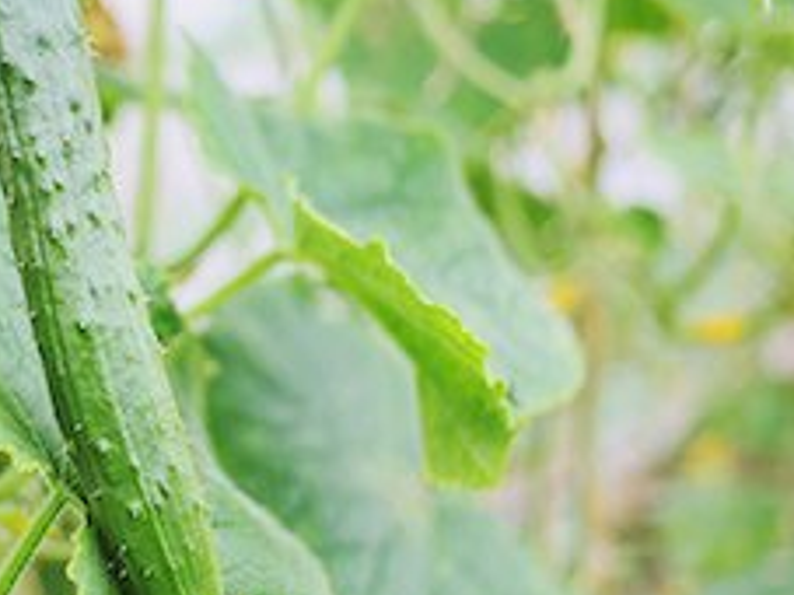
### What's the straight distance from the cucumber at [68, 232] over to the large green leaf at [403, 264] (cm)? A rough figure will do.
Approx. 29 centimetres

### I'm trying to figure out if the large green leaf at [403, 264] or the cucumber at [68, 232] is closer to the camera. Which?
The cucumber

